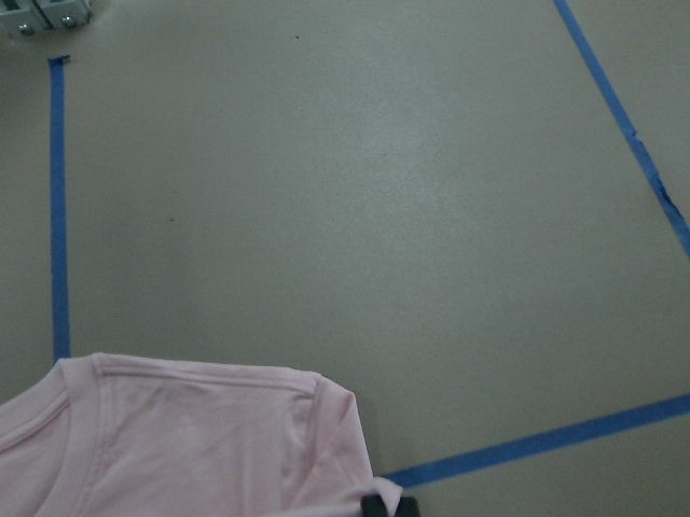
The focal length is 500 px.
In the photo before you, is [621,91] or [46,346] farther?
[621,91]

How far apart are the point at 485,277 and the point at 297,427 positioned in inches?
5.75

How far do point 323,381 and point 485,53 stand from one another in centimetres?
27.6

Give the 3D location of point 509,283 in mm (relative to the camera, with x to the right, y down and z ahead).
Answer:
(102, 17, 312)

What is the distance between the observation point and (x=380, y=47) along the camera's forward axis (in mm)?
387

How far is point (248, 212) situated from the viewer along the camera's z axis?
0.33 metres

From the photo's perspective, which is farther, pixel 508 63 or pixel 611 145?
pixel 508 63

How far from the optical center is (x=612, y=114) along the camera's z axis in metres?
0.36

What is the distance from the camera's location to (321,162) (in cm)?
34.8

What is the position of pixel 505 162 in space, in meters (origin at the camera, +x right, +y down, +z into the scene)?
(0.110, -0.066, 0.347)

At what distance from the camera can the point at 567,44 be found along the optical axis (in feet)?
1.27

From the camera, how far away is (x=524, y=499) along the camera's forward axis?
0.868 ft

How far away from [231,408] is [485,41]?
326 mm

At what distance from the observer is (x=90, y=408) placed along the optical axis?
0.934 feet

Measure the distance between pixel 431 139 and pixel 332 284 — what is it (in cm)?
13.0

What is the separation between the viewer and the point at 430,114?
36.3 centimetres

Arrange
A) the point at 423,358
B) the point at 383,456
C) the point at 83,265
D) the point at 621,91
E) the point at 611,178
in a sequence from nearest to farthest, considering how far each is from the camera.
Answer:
the point at 383,456 → the point at 423,358 → the point at 83,265 → the point at 611,178 → the point at 621,91

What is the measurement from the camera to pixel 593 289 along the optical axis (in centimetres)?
31.0

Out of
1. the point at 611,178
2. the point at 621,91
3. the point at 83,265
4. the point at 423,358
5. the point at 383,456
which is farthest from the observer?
the point at 621,91

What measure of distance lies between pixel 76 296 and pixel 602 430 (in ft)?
1.05

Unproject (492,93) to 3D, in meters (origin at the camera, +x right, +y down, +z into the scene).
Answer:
(0.108, -0.122, 0.370)

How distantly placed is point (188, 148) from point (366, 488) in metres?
0.25

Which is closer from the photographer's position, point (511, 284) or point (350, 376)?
point (350, 376)
